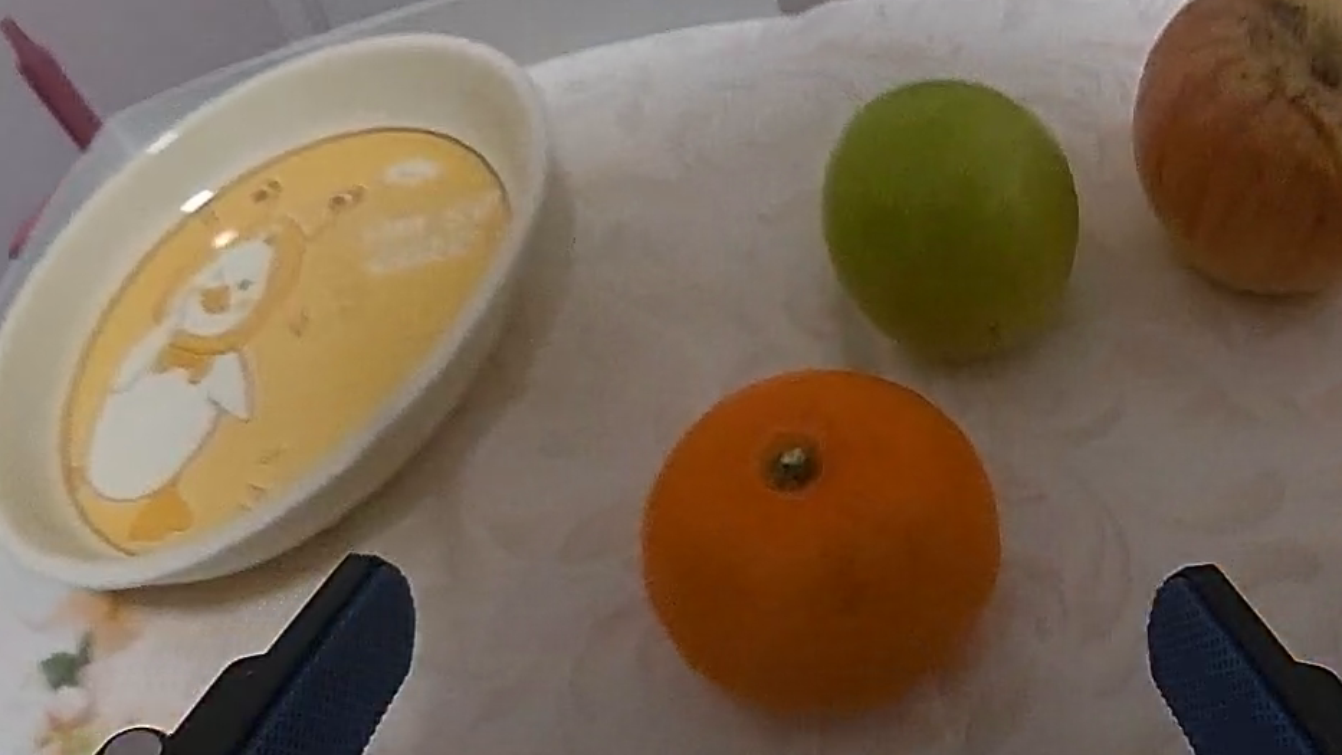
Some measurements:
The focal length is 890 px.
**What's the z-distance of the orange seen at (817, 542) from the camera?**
That's 11.9 centimeters.

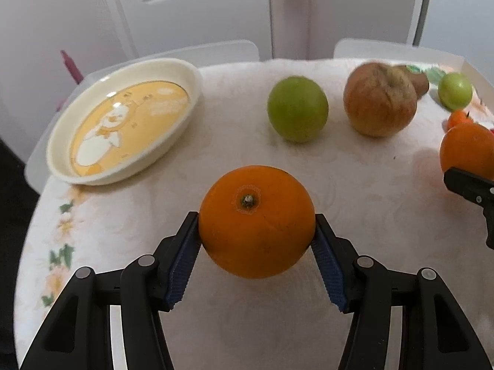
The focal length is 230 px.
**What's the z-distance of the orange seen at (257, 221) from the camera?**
That's 8.6 centimeters.

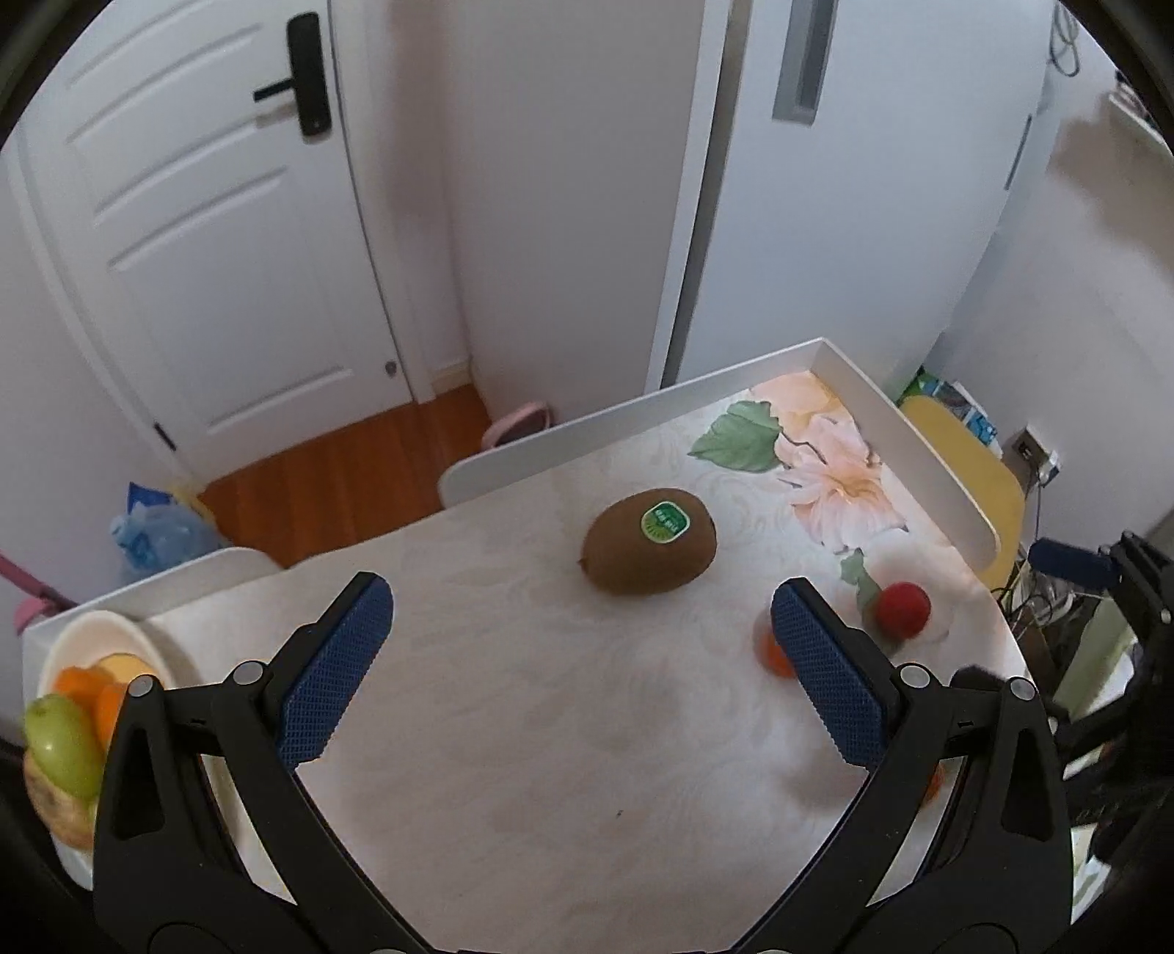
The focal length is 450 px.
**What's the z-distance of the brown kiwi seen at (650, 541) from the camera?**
That's 19.0 centimeters.

